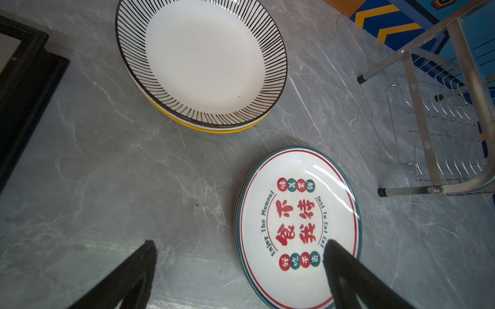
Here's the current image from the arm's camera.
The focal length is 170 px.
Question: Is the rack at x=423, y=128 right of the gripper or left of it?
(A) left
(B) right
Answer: (B)

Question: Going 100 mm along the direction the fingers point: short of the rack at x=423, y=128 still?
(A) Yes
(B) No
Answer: (A)

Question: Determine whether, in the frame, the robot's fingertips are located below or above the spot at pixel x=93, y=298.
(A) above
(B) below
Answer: (A)

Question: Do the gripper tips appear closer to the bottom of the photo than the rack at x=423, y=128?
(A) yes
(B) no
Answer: (A)

